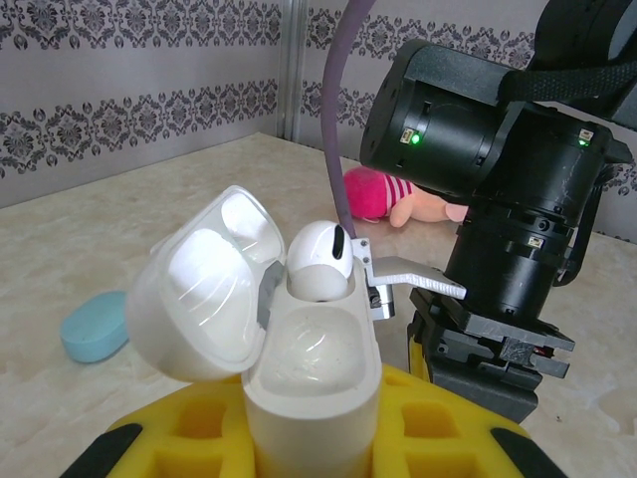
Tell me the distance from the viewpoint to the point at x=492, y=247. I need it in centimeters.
About 21.1cm.
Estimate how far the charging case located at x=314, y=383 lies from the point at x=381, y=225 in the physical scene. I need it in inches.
About 18.4in.
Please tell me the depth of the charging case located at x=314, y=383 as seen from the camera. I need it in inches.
About 2.3in.
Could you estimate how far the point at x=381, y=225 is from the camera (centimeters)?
About 51.4cm.
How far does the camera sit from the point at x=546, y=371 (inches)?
About 7.7in.
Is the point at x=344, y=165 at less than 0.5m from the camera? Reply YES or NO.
NO.
